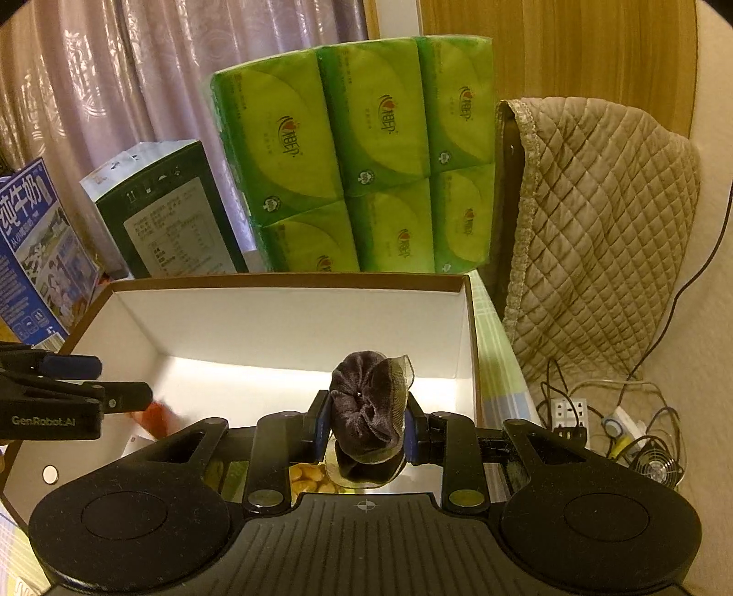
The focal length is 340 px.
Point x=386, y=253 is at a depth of 33.2 centimetres.
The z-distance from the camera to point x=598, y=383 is 58.9 centimetres.
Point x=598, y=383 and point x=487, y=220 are 49.1 centimetres apart.
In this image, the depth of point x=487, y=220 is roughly 35.7 centimetres.
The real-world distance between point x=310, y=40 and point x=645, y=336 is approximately 124.7 centimetres.
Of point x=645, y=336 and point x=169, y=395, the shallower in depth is point x=169, y=395.
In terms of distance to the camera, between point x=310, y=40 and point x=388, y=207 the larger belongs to point x=310, y=40.
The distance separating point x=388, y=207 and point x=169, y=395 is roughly 29.4 centimetres.
